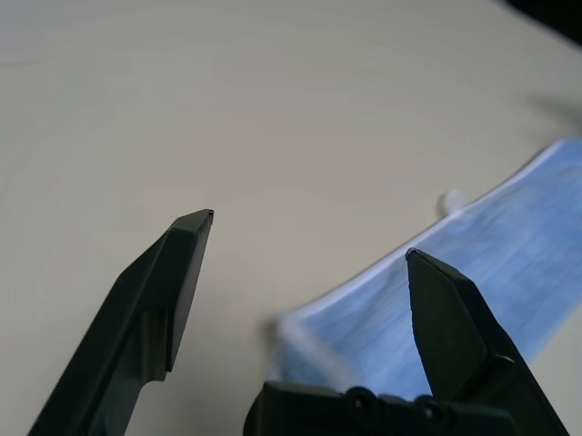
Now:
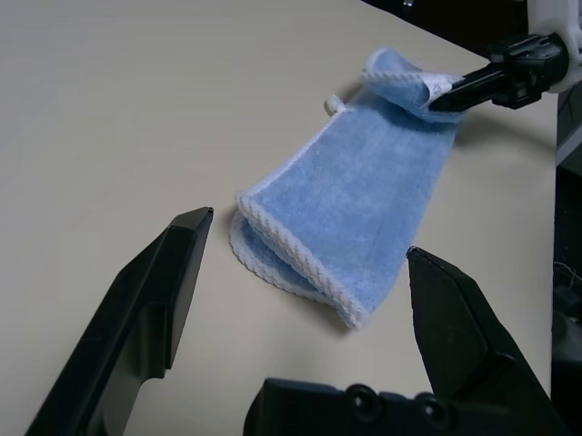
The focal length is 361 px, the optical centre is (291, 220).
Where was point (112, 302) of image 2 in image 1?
on the gripper
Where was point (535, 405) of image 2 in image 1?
on the gripper
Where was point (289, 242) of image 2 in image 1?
hidden
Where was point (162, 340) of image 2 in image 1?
on the gripper
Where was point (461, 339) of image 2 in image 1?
on the gripper
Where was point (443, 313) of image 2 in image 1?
on the gripper
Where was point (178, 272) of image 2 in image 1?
on the gripper
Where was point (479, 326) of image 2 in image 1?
on the gripper
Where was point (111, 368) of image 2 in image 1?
on the gripper
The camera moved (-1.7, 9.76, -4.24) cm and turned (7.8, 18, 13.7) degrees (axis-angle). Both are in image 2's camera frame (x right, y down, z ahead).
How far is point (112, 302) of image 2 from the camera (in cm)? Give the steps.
In image 1: it moves with the camera, so can't triangulate
Depth by eye ≈ 7.4 cm
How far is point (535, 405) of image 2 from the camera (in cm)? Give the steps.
In image 1: it moves with the camera, so can't triangulate
Depth by eye ≈ 7.1 cm
